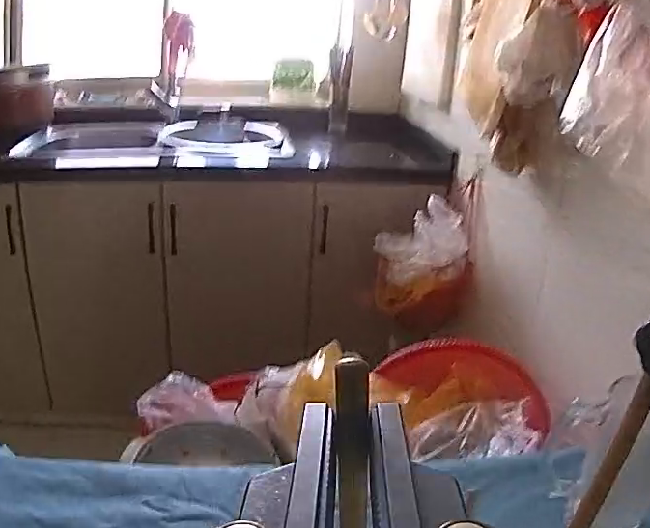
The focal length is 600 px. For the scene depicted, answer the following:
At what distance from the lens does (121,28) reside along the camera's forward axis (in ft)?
5.879

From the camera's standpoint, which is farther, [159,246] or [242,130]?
[242,130]

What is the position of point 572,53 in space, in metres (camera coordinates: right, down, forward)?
(0.376, -0.325, 0.816)

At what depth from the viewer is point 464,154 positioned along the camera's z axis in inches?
54.48

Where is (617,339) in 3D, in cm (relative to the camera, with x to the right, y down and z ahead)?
(42.2, 10.9, 78.2)

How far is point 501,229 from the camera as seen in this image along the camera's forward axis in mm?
1181

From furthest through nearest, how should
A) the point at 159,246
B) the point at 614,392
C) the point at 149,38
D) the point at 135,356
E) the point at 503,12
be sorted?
1. the point at 149,38
2. the point at 135,356
3. the point at 159,246
4. the point at 503,12
5. the point at 614,392

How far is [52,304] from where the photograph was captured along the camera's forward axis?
1.445 metres

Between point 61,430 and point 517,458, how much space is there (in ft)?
4.587

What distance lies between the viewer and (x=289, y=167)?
4.563 feet

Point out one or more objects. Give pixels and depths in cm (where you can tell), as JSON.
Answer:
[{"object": "wooden stick", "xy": [607, 464]}, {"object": "red basin", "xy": [454, 378], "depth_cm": 98.7}, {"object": "sink", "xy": [96, 140], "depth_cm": 153.3}]

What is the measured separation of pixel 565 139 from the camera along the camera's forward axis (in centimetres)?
92.8

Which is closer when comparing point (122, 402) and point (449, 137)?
point (449, 137)

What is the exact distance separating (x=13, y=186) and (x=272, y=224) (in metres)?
0.659

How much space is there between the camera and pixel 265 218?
1.431 m

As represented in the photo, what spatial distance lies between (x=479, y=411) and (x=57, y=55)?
5.700ft

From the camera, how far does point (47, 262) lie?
1396mm

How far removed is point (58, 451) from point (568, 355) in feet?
4.378
